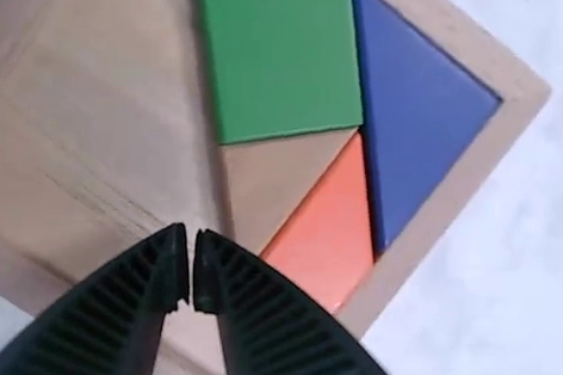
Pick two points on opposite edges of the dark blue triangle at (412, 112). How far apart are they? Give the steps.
Real span ≈ 3.4 cm
Edge pixels: (364, 116), (499, 105)
Span in pixels = √((499 - 364)² + (116 - 105)²) = 135 px
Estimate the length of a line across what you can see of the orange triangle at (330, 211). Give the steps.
Real span ≈ 2.0 cm
Edge pixels: (308, 195), (371, 242)
Span in pixels = √((371 - 308)² + (242 - 195)²) = 79 px
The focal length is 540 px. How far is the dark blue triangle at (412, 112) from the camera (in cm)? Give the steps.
Depth = focal length × real span / span in pixels = 540 × 3.4 / 135 = 13.6 cm
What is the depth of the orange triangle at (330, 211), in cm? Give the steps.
Depth = focal length × real span / span in pixels = 540 × 2.0 / 79 = 13.7 cm
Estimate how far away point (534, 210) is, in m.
0.14
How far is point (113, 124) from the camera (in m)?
0.13
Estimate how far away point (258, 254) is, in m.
0.13
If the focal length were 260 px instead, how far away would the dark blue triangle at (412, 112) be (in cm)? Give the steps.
Depth = focal length × real span / span in pixels = 260 × 3.4 / 135 = 6.5 cm
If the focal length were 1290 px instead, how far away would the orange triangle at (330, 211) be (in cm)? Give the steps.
Depth = focal length × real span / span in pixels = 1290 × 2.0 / 79 = 32.7 cm
